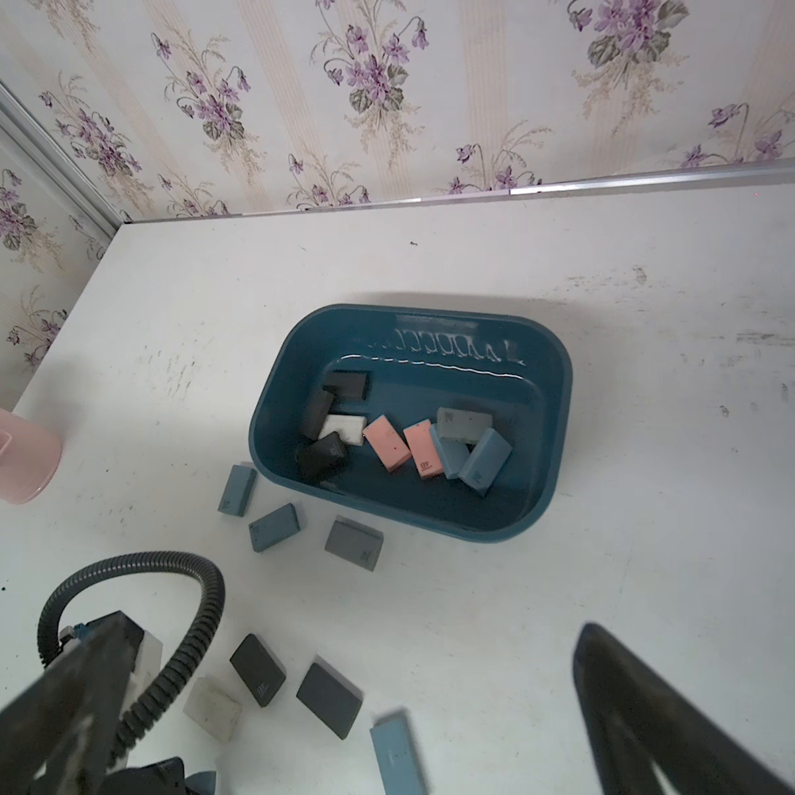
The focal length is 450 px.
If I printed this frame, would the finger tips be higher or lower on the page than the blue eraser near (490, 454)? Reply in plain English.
The finger tips are lower in the frame.
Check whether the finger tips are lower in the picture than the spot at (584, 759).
No.
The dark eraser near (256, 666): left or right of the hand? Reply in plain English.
Confirmed: left.
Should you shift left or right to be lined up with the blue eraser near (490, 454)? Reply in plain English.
For the blue eraser near (490, 454), it's right.
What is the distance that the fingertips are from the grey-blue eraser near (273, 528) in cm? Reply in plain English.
approx 31.7cm
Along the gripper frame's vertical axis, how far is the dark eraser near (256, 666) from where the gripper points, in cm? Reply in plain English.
Shift 25.1cm down.
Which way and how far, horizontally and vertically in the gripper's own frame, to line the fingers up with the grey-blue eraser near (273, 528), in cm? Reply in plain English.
The gripper should go 6.4cm left and 19.0cm down.
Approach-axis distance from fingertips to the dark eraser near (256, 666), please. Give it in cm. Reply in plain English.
Approximately 16.4cm.
